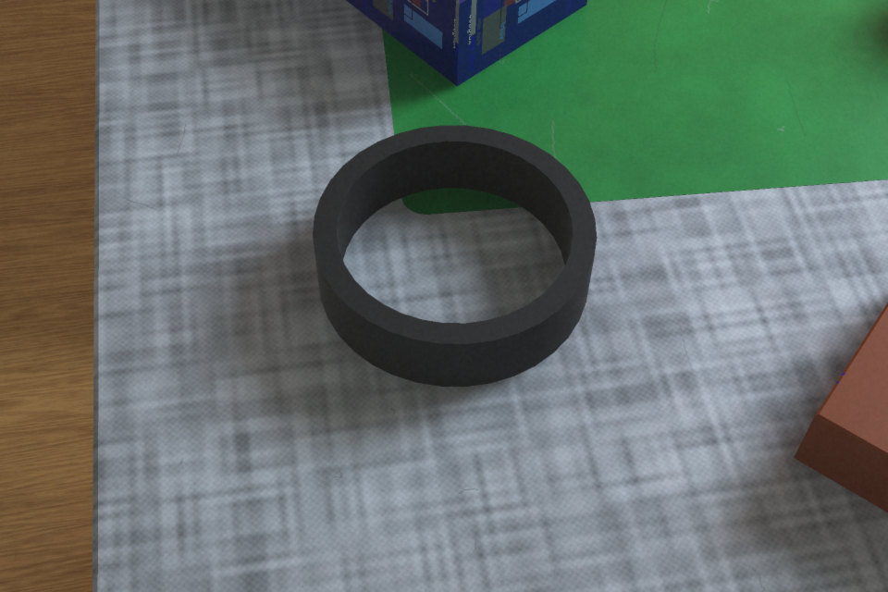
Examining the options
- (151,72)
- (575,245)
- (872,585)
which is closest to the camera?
(872,585)

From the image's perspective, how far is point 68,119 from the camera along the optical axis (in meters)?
1.73

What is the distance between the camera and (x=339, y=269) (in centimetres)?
37.4

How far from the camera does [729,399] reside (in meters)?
0.38

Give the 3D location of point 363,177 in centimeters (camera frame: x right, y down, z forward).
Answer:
(-2.7, -4.0, 40.0)

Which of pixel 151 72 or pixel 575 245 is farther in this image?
pixel 151 72

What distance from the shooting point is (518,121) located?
44.7cm

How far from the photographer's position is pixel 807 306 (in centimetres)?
39.8

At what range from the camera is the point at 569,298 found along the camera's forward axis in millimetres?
369

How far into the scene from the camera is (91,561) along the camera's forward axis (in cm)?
132.8

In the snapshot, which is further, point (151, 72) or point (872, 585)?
point (151, 72)

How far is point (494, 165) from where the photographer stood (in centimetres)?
41.3

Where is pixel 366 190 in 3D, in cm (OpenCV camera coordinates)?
(-2.6, -3.6, 40.6)

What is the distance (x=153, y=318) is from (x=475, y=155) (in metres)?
0.12

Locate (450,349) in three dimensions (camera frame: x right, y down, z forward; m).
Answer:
(0.002, 0.016, 0.360)

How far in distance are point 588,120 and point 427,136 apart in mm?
72

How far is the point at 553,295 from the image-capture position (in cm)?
36.9

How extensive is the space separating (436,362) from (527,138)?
11.4 centimetres

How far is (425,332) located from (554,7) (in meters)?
0.17

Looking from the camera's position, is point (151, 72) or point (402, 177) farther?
point (151, 72)

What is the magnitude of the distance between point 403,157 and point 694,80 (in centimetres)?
12.7

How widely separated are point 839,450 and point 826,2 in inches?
8.74

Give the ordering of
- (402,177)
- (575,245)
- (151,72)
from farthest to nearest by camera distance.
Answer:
(151,72) > (402,177) > (575,245)
